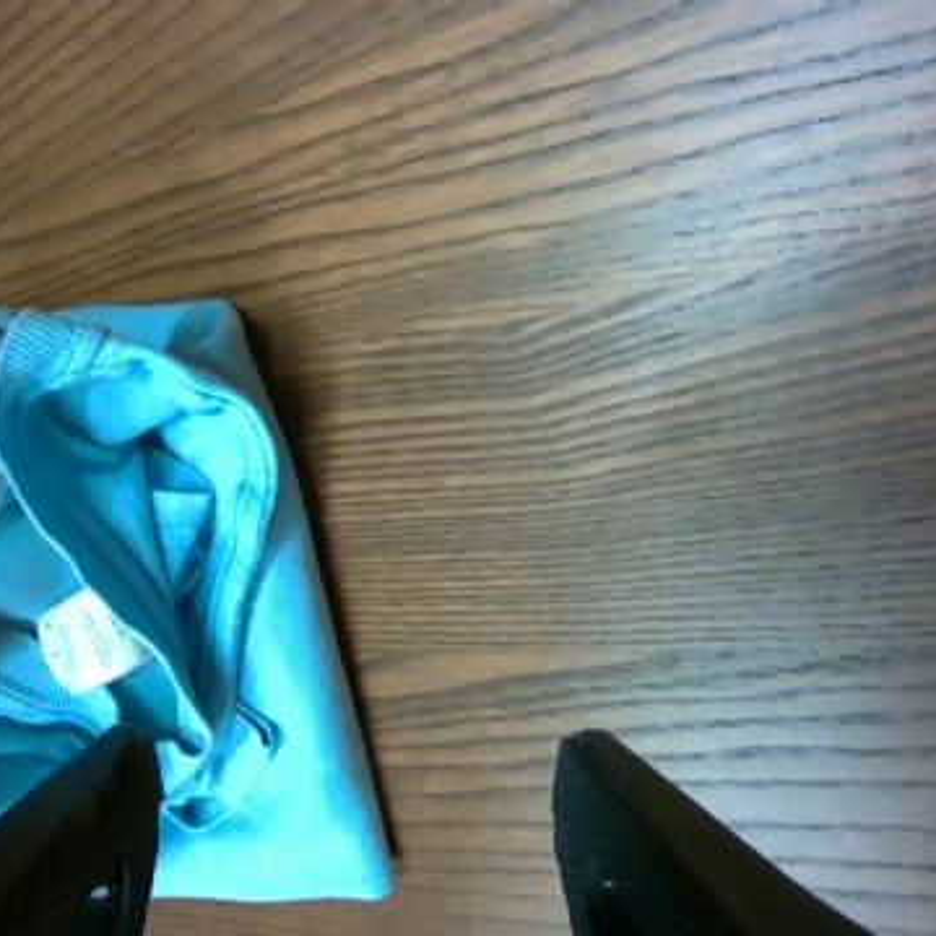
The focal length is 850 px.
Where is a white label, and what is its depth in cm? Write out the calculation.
Pixel: (92, 648)
Edges: (63, 601), (110, 679)
Size in pixels = √((110 − 63)² + (679 − 601)²) = 91 px
True size ≈ 2.6 cm
Distance from the camera = focal length × true size / size in pixels = 850 × 2.6 / 91 = 24.3 cm
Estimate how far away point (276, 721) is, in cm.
25.2
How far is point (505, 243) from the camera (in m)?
0.210
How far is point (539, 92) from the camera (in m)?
0.197
